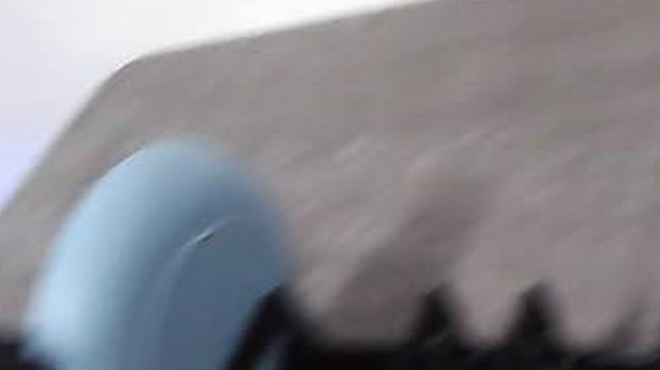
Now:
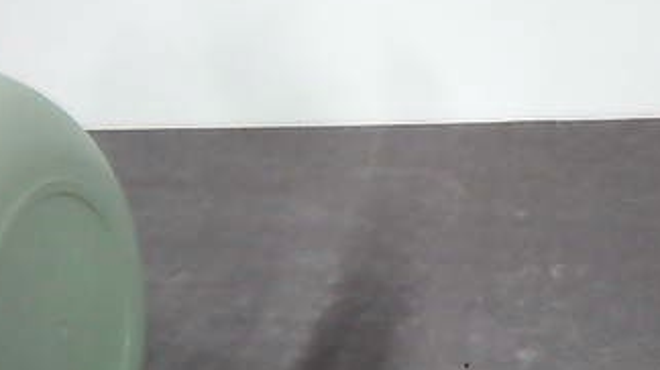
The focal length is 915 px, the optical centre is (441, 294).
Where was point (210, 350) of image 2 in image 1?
[536, 209]
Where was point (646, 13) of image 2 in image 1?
out of view
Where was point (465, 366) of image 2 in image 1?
out of view
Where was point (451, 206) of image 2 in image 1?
out of view
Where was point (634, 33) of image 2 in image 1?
out of view
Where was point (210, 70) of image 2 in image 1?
out of view
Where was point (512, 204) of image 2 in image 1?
out of view
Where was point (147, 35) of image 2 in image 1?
out of view
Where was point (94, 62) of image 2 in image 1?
out of view
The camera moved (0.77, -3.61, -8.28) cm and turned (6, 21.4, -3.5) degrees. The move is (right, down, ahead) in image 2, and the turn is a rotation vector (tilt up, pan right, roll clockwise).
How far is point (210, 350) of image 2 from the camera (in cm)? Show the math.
In image 1: (536, 209)
Lens distortion: small
Corrected for the turn = (536, 209) rotated by (-6, -21.4, 3.5) degrees = (190, 300)
Shift in y = 300 - 350 = -50 px
Pixels from centre = 300 - 294 = 6 px
Depth = (focal length · move down - pixels from centre · move ahead) / shift = (915 · (-3.61) - 6 · (-8.28)) / (-50) = (-3303.15 - (-49.68)) / (-50) = -3253.47 / (-50) = 65.1 cm
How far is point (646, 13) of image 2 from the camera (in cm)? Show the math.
In image 1: out of view, so can't triangulate
Depth by eye ≈ 74.0 cm
